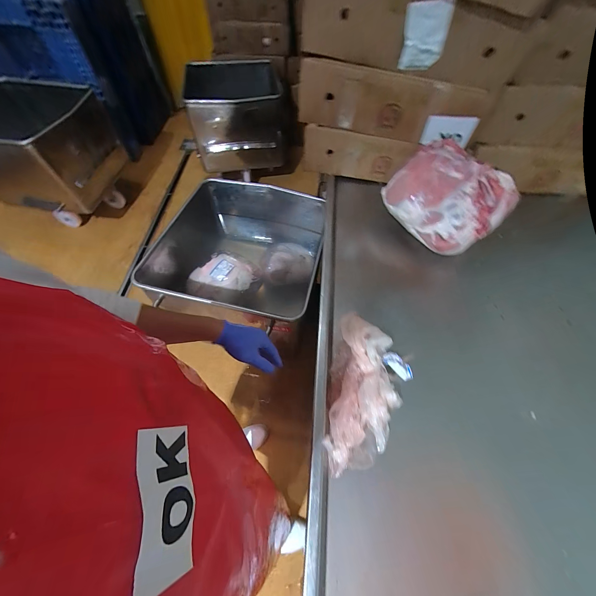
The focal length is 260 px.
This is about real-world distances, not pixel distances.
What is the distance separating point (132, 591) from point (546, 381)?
98.2 cm

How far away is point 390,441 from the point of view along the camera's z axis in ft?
2.559

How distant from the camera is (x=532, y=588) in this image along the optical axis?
1.626 feet

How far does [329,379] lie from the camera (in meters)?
0.649

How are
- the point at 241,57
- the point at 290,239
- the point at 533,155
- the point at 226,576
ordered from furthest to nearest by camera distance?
the point at 241,57
the point at 290,239
the point at 533,155
the point at 226,576

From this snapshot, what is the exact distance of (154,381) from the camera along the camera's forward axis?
0.227 meters

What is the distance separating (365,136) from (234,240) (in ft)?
2.963

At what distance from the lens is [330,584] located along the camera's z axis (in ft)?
1.699

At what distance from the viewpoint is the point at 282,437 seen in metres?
1.344

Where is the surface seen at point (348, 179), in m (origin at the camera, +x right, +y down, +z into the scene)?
(0.200, -0.475, 1.028)

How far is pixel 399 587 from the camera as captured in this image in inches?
19.92

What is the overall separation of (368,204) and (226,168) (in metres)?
1.556

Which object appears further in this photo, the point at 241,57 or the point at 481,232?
the point at 241,57

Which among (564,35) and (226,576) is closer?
(226,576)

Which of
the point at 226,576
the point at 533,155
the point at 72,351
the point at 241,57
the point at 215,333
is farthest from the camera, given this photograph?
the point at 241,57

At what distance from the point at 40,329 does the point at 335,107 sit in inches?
37.60

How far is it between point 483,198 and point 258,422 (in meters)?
1.361

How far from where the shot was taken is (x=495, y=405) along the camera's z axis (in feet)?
2.461

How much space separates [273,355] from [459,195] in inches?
26.33

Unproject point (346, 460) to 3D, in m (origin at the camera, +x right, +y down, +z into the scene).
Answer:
(0.105, 0.349, 0.553)

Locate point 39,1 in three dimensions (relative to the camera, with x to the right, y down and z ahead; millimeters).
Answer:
(-1522, -1740, 1513)

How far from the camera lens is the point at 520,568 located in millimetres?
516
